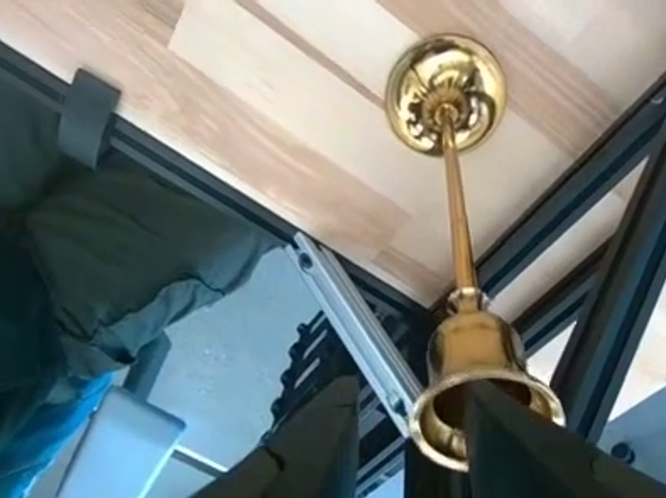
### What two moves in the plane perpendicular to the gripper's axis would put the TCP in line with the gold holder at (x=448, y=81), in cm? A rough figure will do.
Right: 4 cm; up: 7 cm.

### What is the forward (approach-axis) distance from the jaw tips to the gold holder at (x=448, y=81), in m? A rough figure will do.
0.22 m.

